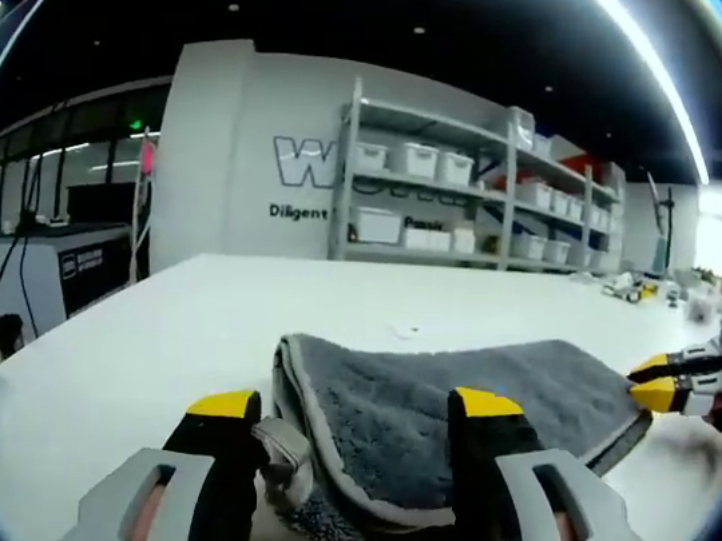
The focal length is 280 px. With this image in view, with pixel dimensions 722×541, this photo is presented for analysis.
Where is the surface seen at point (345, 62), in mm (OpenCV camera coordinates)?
(-136, -2130, 2331)

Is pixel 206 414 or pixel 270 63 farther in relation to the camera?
pixel 270 63

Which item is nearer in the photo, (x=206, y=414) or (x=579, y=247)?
(x=206, y=414)

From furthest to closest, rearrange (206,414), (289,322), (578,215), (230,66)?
(578,215) → (230,66) → (289,322) → (206,414)

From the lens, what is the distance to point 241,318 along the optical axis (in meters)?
0.360

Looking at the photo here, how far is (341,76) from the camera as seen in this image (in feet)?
7.729

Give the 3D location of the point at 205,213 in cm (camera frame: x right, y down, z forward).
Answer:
(-130.1, -48.0, 208.8)

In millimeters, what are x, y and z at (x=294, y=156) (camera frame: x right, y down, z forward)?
(-599, -1037, 2398)

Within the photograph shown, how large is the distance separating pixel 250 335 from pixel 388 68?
3.112 metres

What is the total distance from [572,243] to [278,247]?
3640mm

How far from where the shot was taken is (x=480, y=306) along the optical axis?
0.542 metres

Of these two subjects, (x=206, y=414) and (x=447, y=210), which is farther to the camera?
(x=447, y=210)

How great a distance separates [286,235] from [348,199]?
83.6 cm

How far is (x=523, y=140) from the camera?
2.317 metres

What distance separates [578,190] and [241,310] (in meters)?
4.384

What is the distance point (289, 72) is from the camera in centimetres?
221.3

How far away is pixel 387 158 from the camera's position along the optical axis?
2.286m

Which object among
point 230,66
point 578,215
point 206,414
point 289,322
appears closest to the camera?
point 206,414

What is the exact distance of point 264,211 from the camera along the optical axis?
2414 millimetres

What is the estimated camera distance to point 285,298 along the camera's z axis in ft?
1.570

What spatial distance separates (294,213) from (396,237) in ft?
3.075

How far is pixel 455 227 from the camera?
2813 millimetres

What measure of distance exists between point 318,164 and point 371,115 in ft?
2.199
